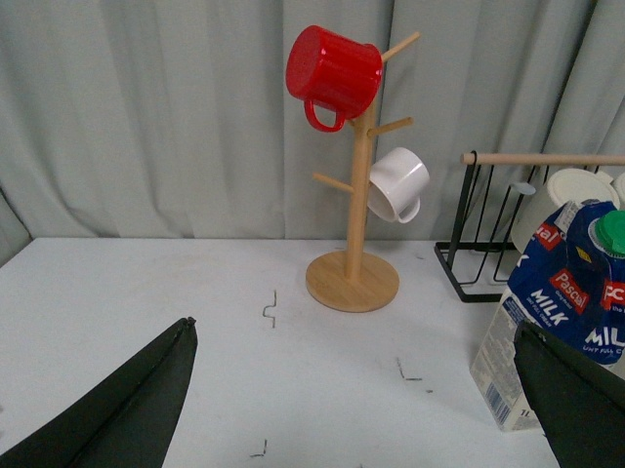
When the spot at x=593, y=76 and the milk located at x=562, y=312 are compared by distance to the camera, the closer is the milk located at x=562, y=312.
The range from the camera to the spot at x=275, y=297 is 50.8cm.
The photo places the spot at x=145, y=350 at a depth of 8.4cm.
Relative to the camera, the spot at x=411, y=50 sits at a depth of 44.8cm.
